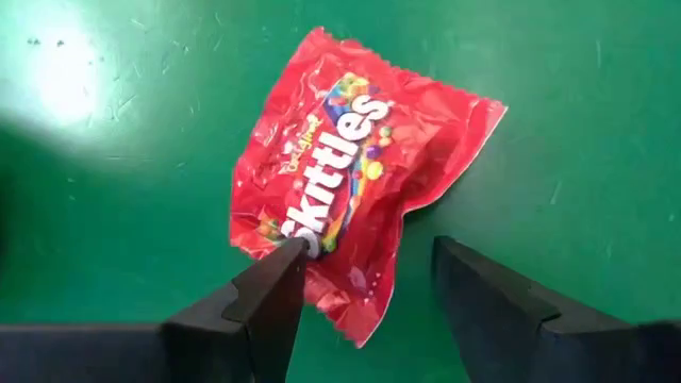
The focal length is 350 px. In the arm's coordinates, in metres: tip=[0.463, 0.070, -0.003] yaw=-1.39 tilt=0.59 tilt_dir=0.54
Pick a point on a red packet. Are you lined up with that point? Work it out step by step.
Red packet: pixel (346, 169)
Where the gripper would land: (374, 254)
Offset right in the picture ≈ -0.006 m
Offset up in the picture ≈ 0.024 m
Picture right, in the arm's axes = (cos(yaw), sin(yaw)) = (cos(-1.39), sin(-1.39)) = (0.180, -0.984)
Picture up, in the arm's axes = (-sin(yaw), cos(yaw)) = (0.984, 0.180)
Move = offset right · picture right + offset up · picture up = -0.006 · (0.180, -0.984) + 0.024 · (0.984, 0.180) = (0.023, 0.010) m
Target = tip + move = (0.463, 0.070) + (0.023, 0.010) = (0.486, 0.080) m
Length of the move = √(0.023² + 0.010²) = 0.025 m
Lined up (within 0.02 m)? 0.025 ≥ 0.02, so no
